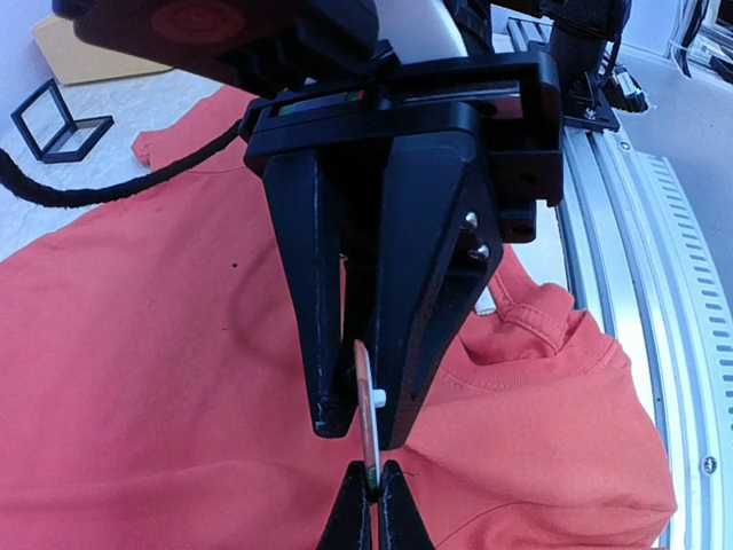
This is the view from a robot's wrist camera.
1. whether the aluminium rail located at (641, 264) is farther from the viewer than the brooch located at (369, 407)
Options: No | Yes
Yes
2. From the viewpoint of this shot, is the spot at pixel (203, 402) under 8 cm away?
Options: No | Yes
No
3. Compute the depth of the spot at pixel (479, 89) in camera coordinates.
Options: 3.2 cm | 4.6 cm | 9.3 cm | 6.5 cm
9.3 cm
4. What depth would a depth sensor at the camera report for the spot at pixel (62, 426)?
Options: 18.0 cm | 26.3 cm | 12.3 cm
18.0 cm
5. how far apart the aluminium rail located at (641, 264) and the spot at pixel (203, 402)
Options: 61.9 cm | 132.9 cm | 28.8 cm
28.8 cm
